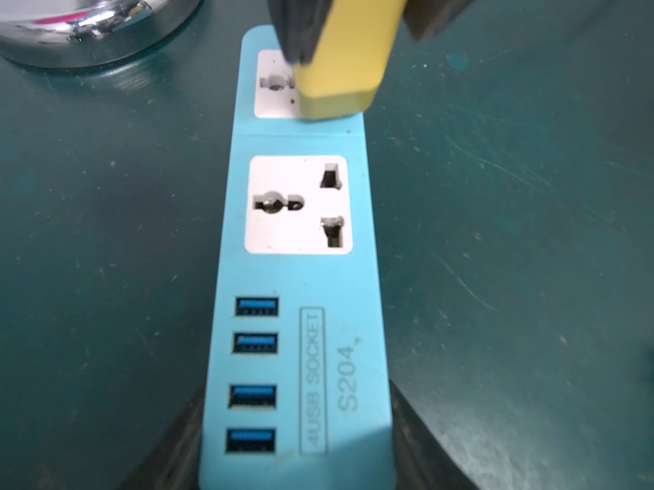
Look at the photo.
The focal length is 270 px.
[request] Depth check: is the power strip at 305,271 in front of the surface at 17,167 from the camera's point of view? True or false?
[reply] True.
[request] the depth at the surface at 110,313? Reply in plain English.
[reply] Judging by eye, the surface at 110,313 is 0.098m from the camera.
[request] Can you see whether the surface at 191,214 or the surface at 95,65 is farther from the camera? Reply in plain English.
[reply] Out of the surface at 191,214 and the surface at 95,65, the one further from the camera is the surface at 95,65.
